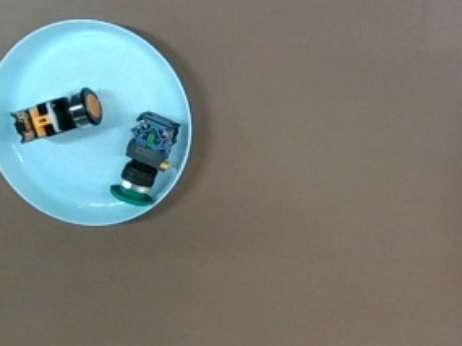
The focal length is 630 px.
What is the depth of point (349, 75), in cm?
56.1
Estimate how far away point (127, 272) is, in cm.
59.5
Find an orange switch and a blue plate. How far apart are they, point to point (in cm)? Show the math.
Orange switch: pixel (57, 112), depth ≈ 53.4 cm
Blue plate: pixel (44, 187), depth ≈ 57.7 cm
Difference across the image ≈ 7.4 cm
Depth difference = 57.7 − 53.4 = 4.3 cm
Straight-line distance = √(difference across the image² + depth difference²) = √(7.4² + 4.3²) = 8.6 cm
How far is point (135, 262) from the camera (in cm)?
59.3
